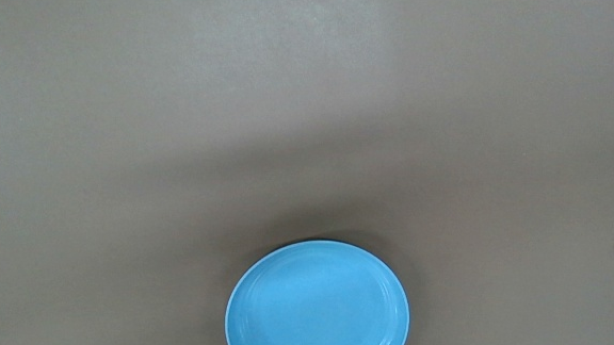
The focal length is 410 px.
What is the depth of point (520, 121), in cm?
41.5
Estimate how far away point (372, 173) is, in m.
0.422
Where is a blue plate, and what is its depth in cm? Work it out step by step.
Position in the image: (319, 315)
Opposite edges: (225, 321), (408, 321)
Size in the image = 408 - 225 = 183 px
Physical size: about 19.7 cm
Distance = focal length * physical size / size in the image = 410 * 19.7 / 183 = 44.1 cm
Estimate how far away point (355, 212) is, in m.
0.434
